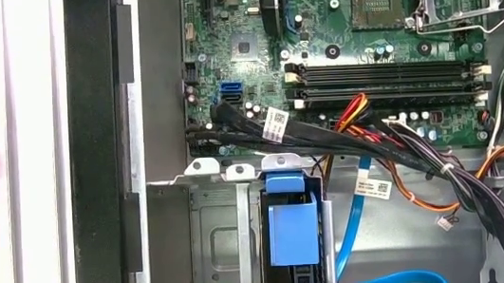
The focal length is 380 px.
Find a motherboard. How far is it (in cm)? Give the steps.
Location: (296, 29)
Endpoints: (183, 46), (484, 46)
Apparent size = 484 - 183 = 301 px
Real size ~ 24.2 cm
Depth = focal length * real size / apparent size = 380 * 24.2 / 301 = 30.6 cm
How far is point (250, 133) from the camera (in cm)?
24.0
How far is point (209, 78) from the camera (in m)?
0.30
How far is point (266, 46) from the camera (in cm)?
30.2
